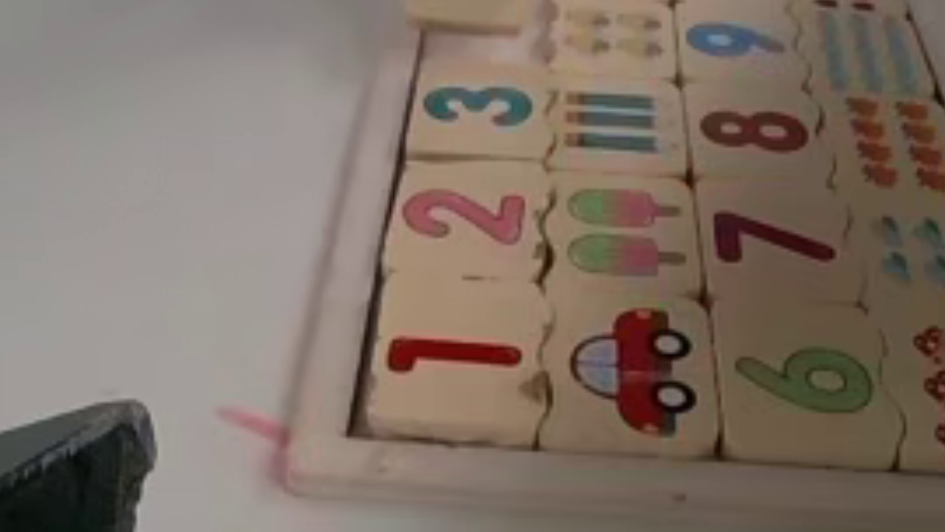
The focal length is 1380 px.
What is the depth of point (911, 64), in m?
0.301
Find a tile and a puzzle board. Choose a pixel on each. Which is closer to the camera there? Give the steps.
Tile: pixel (456, 372), depth ≈ 21.5 cm
Puzzle board: pixel (680, 250), depth ≈ 24.5 cm
Comparison: 21.5 < 24.5
Answer: tile
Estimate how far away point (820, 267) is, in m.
0.242
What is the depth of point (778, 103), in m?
0.287
